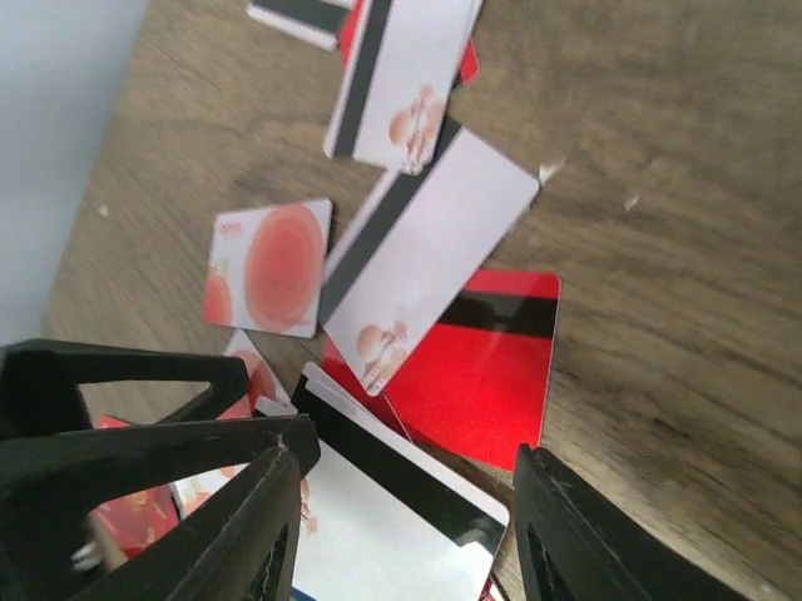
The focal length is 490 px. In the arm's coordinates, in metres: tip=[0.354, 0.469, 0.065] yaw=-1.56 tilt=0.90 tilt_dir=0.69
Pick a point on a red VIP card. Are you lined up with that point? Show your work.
Red VIP card: at (466, 393)
Where the gripper would land if lowered straight down: (514, 458)
Error right in the image ≈ -0.014 m
Error up in the image ≈ 0.017 m
Image right, in the arm's axes = (cos(yaw), sin(yaw)) = (cos(-1.56), sin(-1.56)) = (0.011, -1.000)
Image up, in the arm's axes = (-sin(yaw), cos(yaw)) = (1.000, 0.011)
Move = error right × image right + error up × image up = -0.014 × (0.011, -1.000) + 0.017 × (1.000, 0.011) = (0.017, 0.014) m
Goal = tip + move = (0.354, 0.469) + (0.017, 0.014) = (0.371, 0.483) m
Length of the move = √(0.017² + 0.014²) = 0.022 m
Lined up (within 0.02 m)? 0.022 ≥ 0.02, so no
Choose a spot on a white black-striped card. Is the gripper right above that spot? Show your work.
White black-striped card: at (410, 43)
Where the gripper would land if lowered straight down: (514, 458)
Error right in the image ≈ -0.031 m
Error up in the image ≈ 0.141 m
Image right, in the arm's axes = (cos(yaw), sin(yaw)) = (cos(-1.56), sin(-1.56)) = (0.011, -1.000)
Image up, in the arm's axes = (-sin(yaw), cos(yaw)) = (1.000, 0.011)
Move = error right × image right + error up × image up = -0.031 × (0.011, -1.000) + 0.141 × (1.000, 0.011) = (0.141, 0.033) m
Goal = tip + move = (0.354, 0.469) + (0.141, 0.033) = (0.495, 0.502) m
Length of the move = √(0.141² + 0.033²) = 0.145 m
Lined up (within 0.02 m)? 0.145 ≥ 0.02, so no
